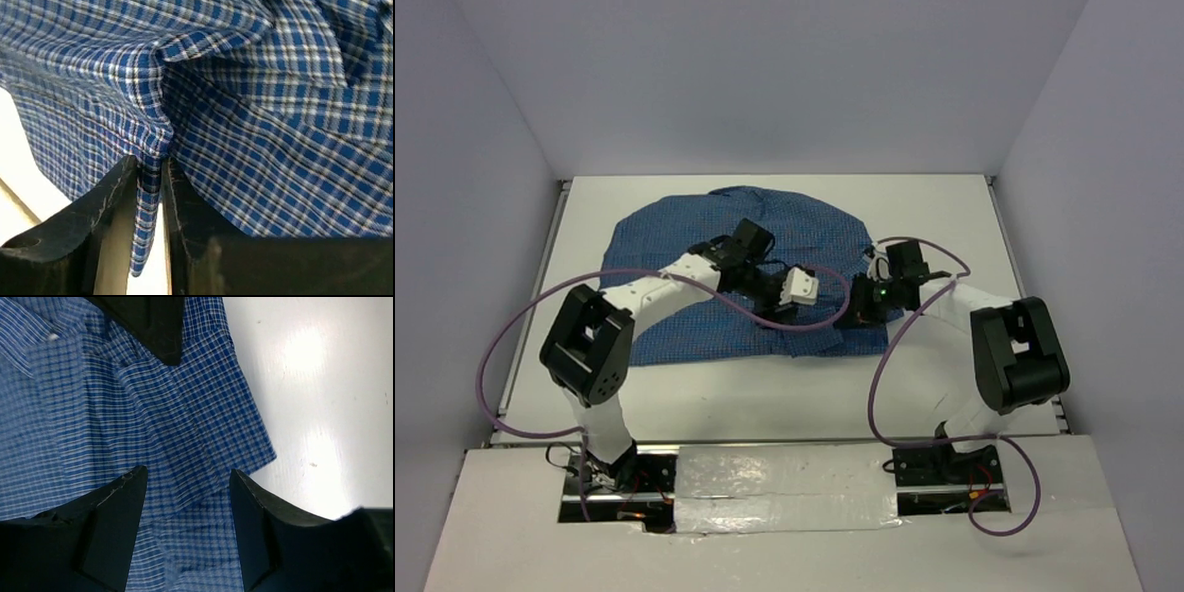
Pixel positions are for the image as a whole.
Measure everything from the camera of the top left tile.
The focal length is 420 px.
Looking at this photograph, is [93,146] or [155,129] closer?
[155,129]

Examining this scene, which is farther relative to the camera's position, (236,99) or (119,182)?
(236,99)

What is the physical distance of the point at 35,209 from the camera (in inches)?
15.25

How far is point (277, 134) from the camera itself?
15.0 centimetres

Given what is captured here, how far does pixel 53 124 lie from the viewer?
0.195 m

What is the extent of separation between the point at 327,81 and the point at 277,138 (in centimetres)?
3.0

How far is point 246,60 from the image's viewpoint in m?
0.142

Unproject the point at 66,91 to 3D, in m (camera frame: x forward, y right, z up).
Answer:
(0.174, -0.056, 0.024)

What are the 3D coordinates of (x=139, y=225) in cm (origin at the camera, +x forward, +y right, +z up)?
(16.4, -2.2, -3.0)

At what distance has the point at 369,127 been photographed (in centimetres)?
13.0

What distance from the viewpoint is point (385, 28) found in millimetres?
104

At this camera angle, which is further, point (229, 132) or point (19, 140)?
point (19, 140)

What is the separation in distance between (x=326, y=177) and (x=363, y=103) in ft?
0.092

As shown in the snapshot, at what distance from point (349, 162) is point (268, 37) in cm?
4.7

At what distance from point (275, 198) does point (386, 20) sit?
0.261ft

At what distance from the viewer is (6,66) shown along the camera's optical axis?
8.16 inches

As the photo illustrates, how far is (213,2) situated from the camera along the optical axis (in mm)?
125
